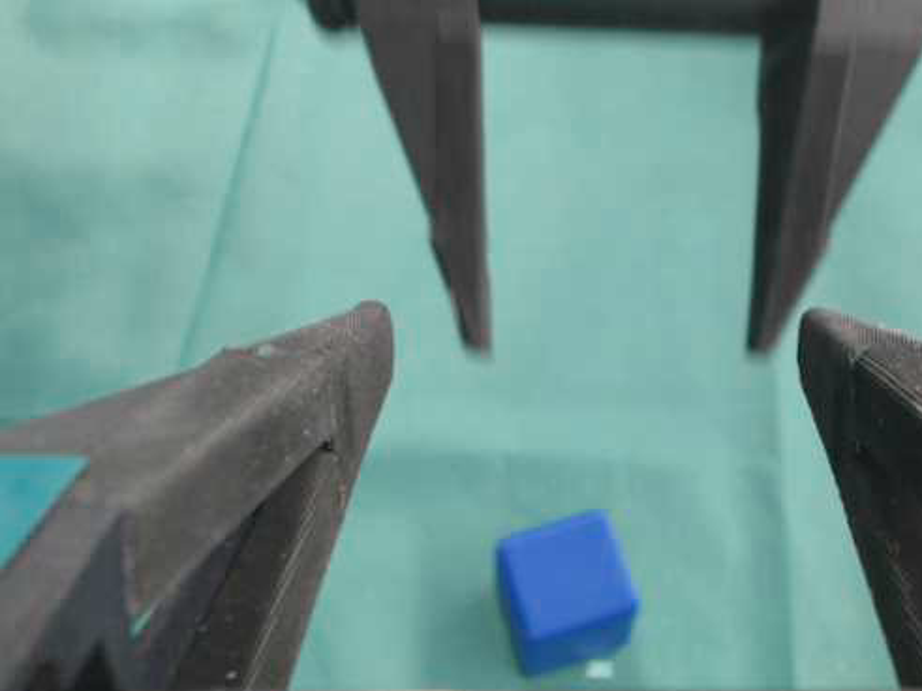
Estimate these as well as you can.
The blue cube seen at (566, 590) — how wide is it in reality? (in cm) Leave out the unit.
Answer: 4.3
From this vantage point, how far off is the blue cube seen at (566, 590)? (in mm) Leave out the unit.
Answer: 397
